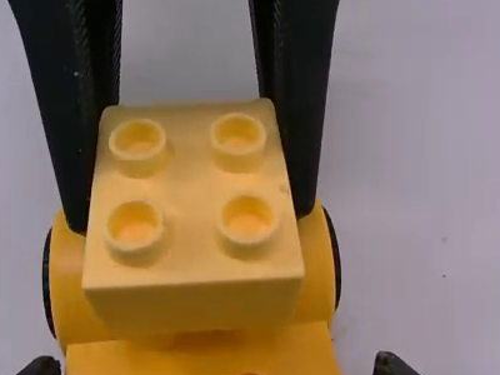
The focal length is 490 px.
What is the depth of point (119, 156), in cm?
8.0
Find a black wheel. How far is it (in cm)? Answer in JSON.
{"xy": [331, 230], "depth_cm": 10.7}
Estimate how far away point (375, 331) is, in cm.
11.6
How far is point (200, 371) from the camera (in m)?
0.091
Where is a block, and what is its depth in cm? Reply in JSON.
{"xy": [193, 241], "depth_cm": 7.6}
